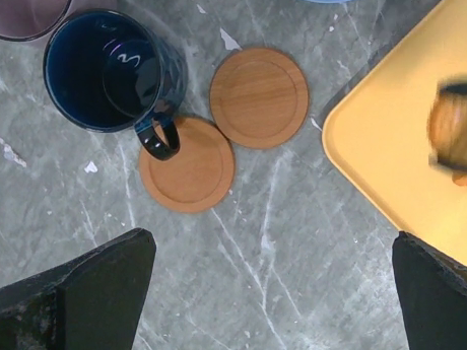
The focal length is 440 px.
Q: Moving sideways, through which edge could the dark-blue mug at (113, 67) leave the frame after the shorter trip: left or right?
A: Left
Q: After mirroring the image left-to-right, on which side of the gripper, right or left, would the dark-blue mug at (113, 67) sit?
A: Right
